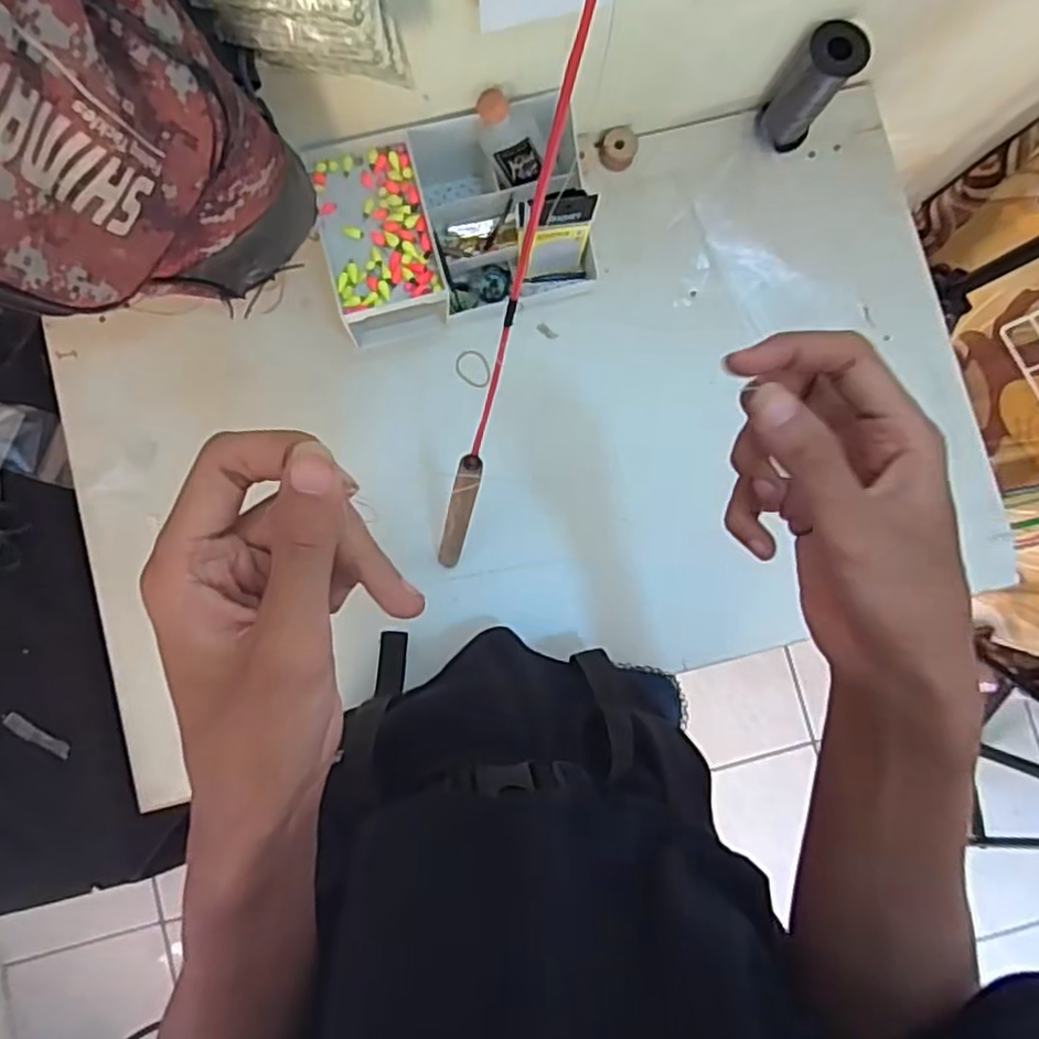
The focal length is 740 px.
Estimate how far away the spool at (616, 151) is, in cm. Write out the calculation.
Endpoints: (617, 126), (617, 172)
Real size ≈ 4.3 cm
Size in pixels = 172 - 126 = 46 px
Depth = focal length · real size / size in pixels = 740 · 4.3 / 46 = 69.2 cm
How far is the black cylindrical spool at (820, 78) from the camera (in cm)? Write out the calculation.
Endpoints: (858, 25), (762, 139)
Real size ≈ 13.3 cm
Size in pixels = √((858 - 762)² + (139 - 25)²) = 149 px
Depth = focal length · real size / size in pixels = 740 · 13.3 / 149 = 66.1 cm
